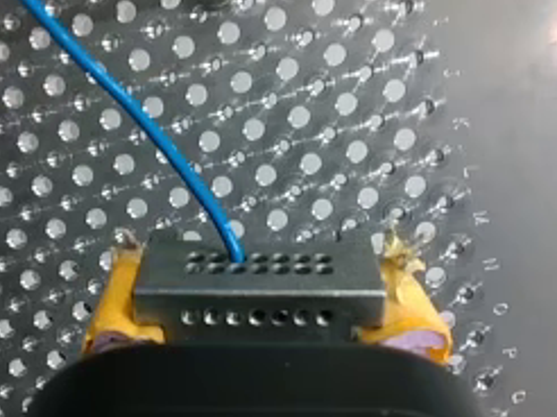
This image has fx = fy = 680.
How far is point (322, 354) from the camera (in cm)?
8.9
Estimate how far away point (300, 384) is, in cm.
8.4
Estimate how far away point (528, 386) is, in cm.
29.5
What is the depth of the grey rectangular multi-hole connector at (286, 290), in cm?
11.7
